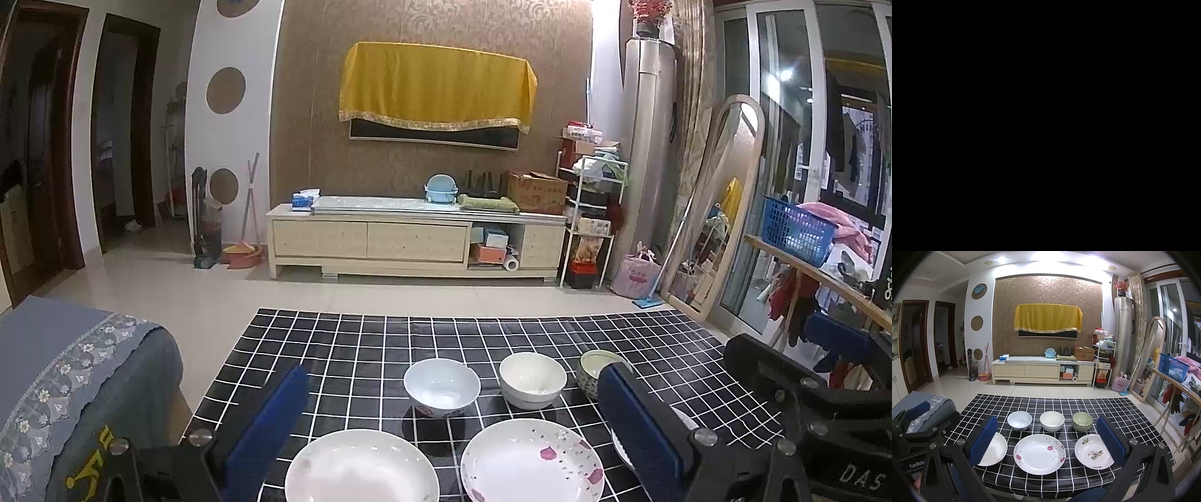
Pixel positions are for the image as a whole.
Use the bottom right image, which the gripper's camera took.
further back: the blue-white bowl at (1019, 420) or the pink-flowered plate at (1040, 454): The blue-white bowl
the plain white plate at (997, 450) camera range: 15 inches
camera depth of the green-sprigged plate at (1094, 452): 16 inches
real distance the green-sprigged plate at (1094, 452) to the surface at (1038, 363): 64 inches
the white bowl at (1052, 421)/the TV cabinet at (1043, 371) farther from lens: The TV cabinet
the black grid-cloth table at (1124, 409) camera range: 26 inches
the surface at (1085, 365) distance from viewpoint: 75 inches
